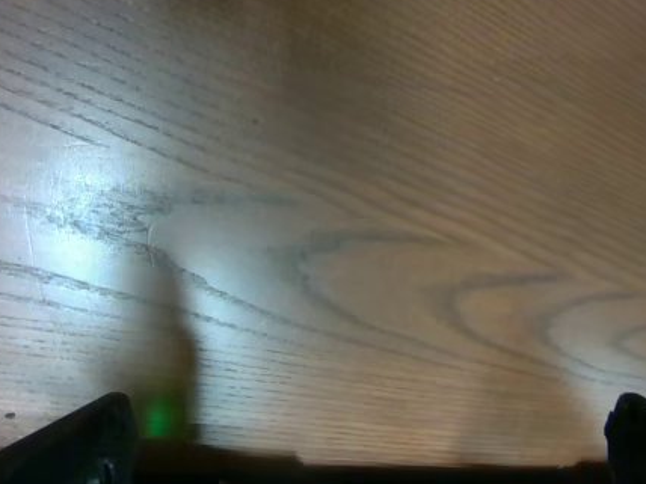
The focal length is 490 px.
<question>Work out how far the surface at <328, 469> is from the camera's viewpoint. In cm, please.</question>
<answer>About 37.5 cm</answer>
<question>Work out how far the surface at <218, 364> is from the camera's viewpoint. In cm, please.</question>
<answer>About 30.0 cm</answer>
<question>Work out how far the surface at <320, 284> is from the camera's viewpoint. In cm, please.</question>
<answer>About 29.2 cm</answer>
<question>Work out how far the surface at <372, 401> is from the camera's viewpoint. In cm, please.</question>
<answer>About 35.1 cm</answer>
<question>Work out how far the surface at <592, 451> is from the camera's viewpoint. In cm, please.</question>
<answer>About 47.6 cm</answer>
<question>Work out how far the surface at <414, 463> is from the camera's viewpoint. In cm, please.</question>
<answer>About 40.1 cm</answer>
